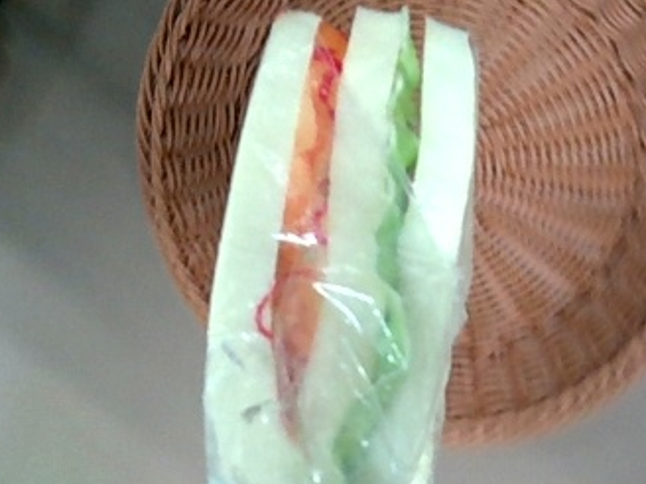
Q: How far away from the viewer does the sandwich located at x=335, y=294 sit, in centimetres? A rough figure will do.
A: About 13 cm
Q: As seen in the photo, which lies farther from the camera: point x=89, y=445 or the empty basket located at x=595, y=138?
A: Point x=89, y=445
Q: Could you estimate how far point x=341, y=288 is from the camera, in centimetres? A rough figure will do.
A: About 13 cm
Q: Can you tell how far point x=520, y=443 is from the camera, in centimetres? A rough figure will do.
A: About 46 cm
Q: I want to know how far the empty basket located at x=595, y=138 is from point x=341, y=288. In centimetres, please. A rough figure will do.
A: About 28 cm
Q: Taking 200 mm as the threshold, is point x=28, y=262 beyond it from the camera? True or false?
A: True
